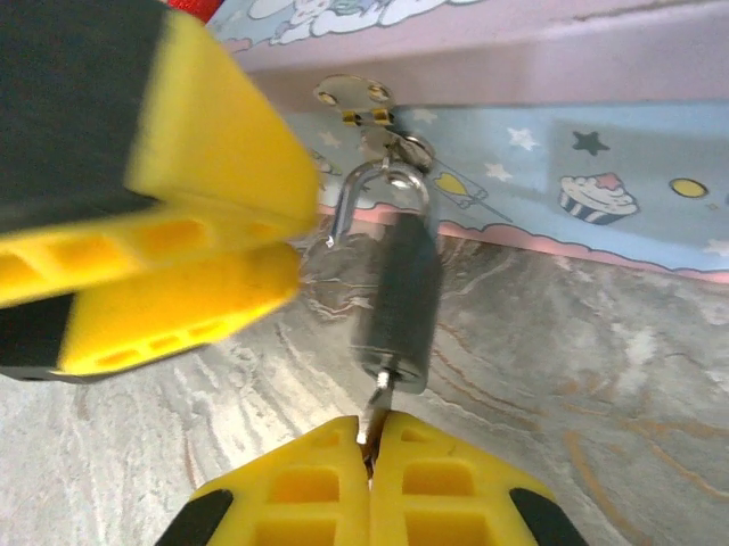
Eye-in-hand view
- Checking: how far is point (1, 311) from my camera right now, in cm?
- approximately 10.4 cm
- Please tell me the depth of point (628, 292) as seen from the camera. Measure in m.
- approximately 0.113 m
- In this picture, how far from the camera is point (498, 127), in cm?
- approximately 9.2 cm
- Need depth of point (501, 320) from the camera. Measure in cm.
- approximately 12.8 cm
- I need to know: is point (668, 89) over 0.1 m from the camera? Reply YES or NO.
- NO
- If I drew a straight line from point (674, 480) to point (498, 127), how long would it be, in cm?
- approximately 8.1 cm
